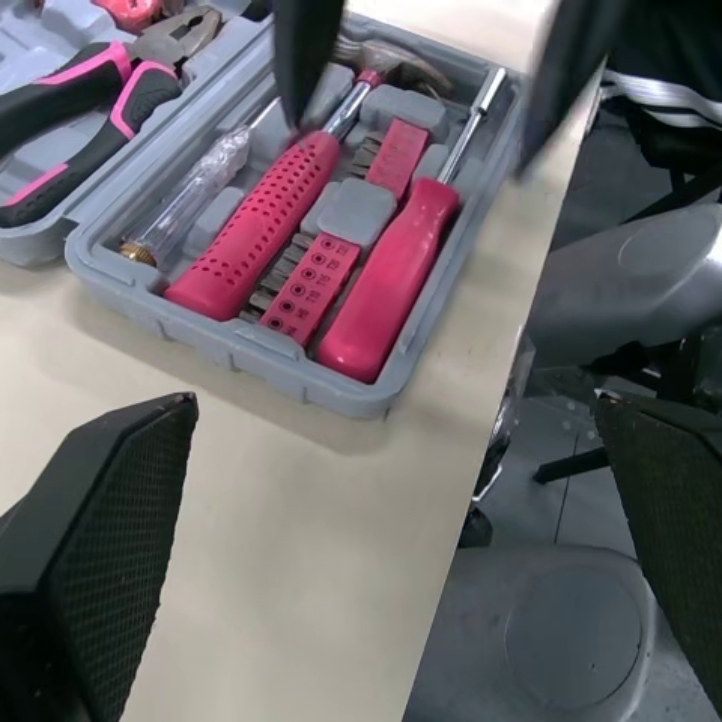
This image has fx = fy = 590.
How much jaw opening does the dotted pink handle at x=212, y=289 require? In millimeters, please. Number only.

20

How far is the dotted pink handle at x=212, y=289 from me, looking through this camera? In millimeters, please. Number only.

188

